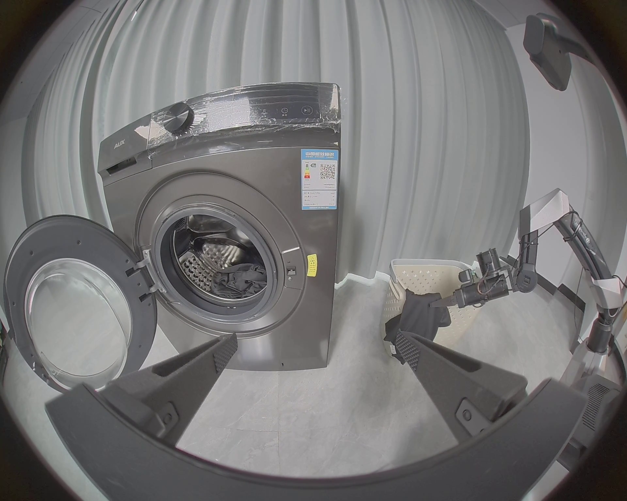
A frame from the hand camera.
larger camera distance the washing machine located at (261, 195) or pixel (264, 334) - Pixel (264, 334)
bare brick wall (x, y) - No bare brick wall visible
